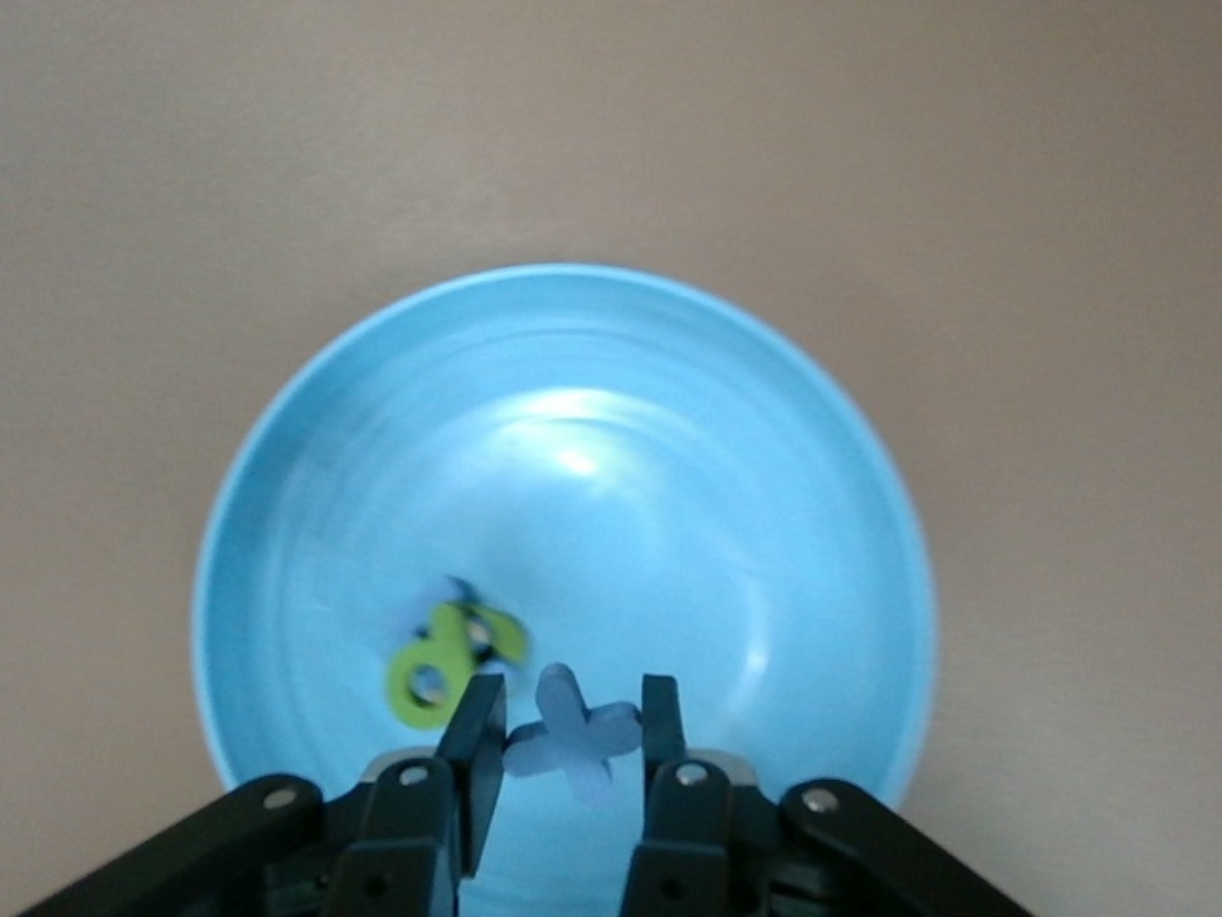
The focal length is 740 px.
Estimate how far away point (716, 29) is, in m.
0.230
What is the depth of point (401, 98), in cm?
23.2
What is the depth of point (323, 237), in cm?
23.1
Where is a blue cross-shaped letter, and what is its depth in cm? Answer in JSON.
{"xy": [575, 740], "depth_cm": 15.2}
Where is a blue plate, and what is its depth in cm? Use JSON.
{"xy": [587, 440], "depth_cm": 22.4}
